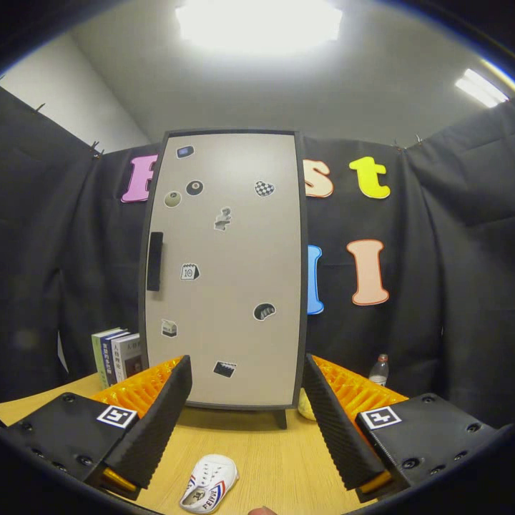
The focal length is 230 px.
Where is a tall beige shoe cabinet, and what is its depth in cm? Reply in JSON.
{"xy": [227, 272], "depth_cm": 50.3}
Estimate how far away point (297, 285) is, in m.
0.498
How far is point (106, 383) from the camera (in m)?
0.568
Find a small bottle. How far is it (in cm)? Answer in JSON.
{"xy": [378, 370], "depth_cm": 59.4}
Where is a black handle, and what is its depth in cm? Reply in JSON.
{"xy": [154, 260], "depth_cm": 49.0}
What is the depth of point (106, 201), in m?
1.047
